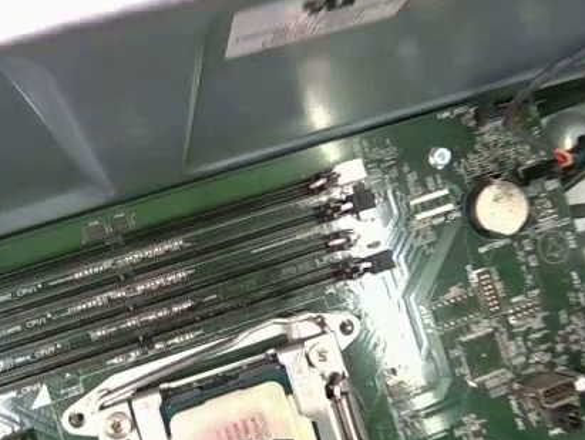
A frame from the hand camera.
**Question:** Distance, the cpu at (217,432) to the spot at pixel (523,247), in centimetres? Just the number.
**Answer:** 12.8

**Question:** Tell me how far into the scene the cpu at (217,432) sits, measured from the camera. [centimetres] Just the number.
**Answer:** 17.5

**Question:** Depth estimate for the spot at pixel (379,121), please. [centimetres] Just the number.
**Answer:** 20.2

